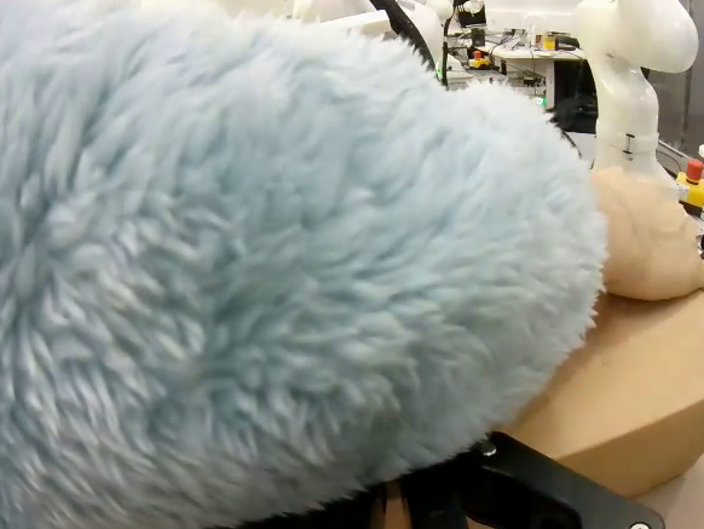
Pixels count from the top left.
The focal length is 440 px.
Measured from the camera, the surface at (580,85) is 192.5 cm away.
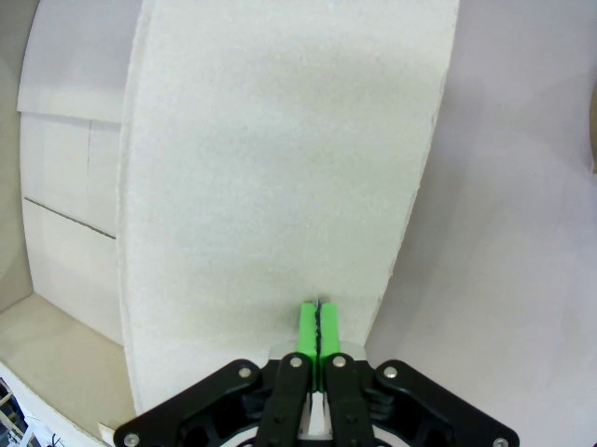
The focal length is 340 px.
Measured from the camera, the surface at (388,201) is 12.6 cm away.
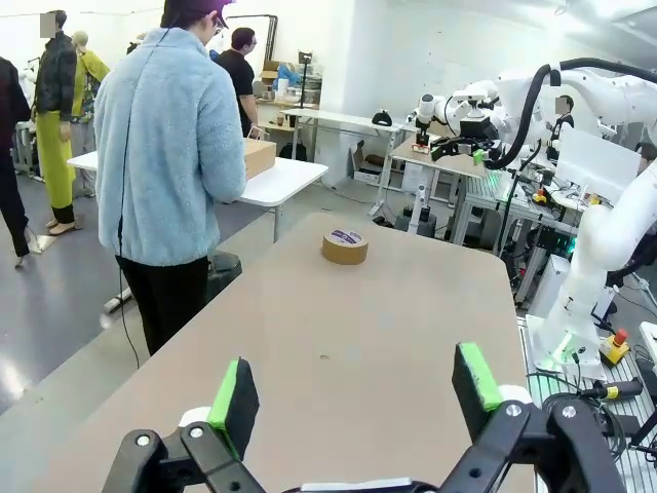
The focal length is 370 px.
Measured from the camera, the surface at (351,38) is 337.9 cm away.
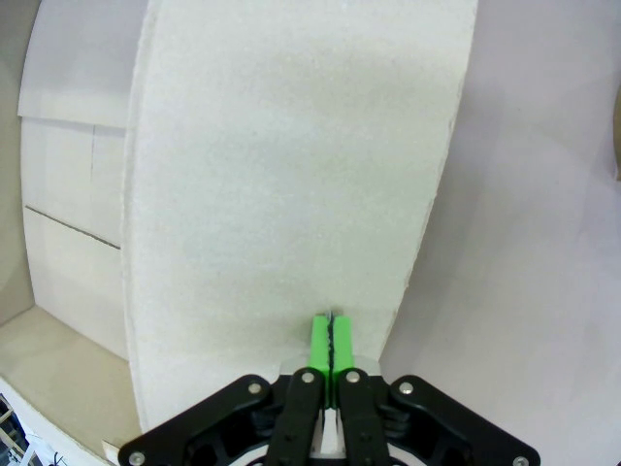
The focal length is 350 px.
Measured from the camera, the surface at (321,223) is 12.4 cm away.
